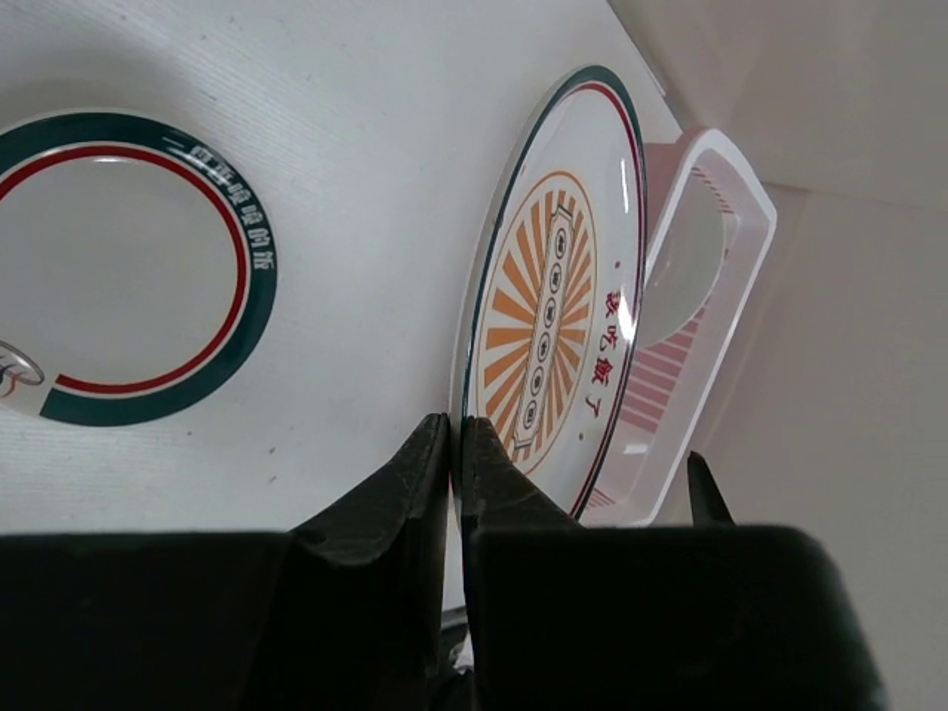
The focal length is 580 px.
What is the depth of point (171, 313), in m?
0.352
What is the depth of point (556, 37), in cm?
52.7
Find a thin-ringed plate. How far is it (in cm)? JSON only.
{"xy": [139, 259], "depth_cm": 32.9}
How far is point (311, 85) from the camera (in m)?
0.372
